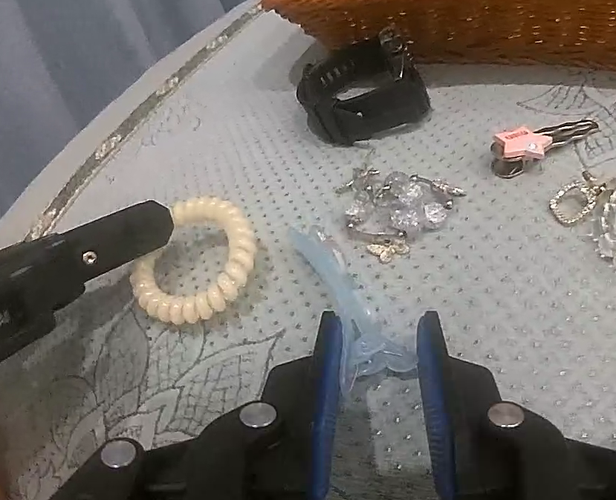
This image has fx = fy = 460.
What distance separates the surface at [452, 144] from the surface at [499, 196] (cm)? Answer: 4 cm
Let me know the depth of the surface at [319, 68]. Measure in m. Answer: 0.24 m
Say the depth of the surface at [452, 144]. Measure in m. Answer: 0.19 m
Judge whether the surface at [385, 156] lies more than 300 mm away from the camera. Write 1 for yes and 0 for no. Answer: 0
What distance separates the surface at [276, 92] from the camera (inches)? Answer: 11 in
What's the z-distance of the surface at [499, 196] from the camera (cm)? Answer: 16 cm
